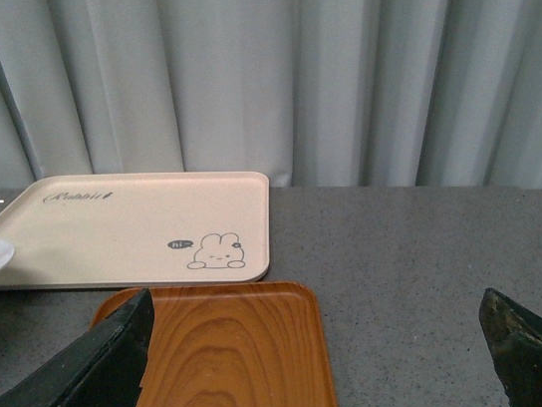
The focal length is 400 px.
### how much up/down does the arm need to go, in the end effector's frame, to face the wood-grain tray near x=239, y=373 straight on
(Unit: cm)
Down by 22.7 cm

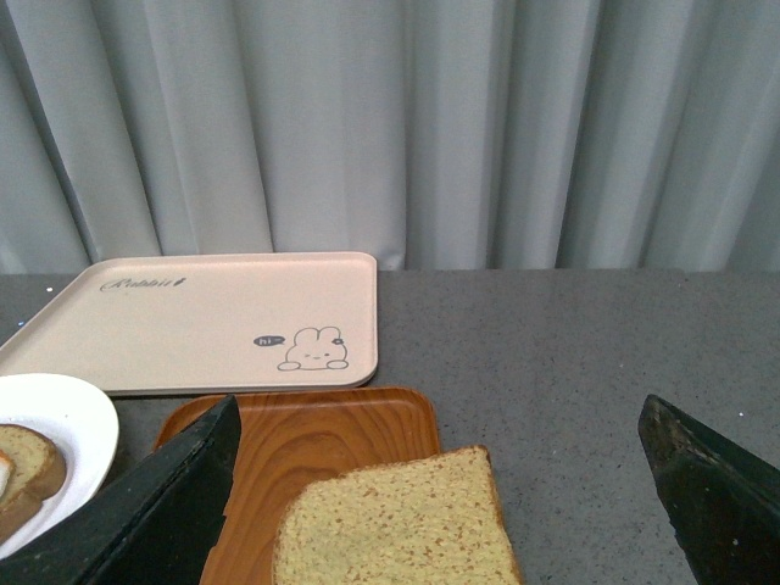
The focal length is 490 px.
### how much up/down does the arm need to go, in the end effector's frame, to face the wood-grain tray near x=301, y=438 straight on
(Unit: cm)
Down by 22.8 cm

